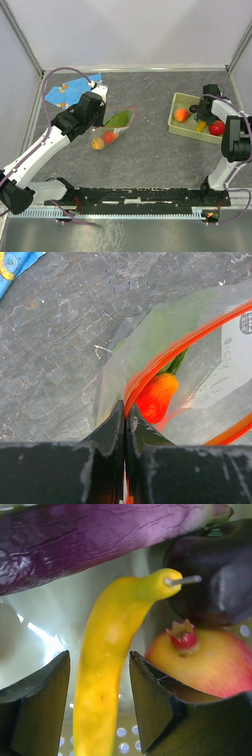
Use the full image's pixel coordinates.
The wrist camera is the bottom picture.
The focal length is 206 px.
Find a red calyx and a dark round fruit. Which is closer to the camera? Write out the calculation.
Red calyx: pixel (183, 640), depth ≈ 12.0 cm
Dark round fruit: pixel (222, 572), depth ≈ 10.0 cm
Compare the depths: 10.0 < 12.0
Closer to the camera: dark round fruit
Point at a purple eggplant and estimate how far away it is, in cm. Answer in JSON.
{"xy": [76, 541], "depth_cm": 10.4}
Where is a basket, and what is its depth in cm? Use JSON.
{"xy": [39, 614], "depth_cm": 16.3}
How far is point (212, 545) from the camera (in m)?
0.103
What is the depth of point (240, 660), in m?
0.113
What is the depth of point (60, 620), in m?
0.165
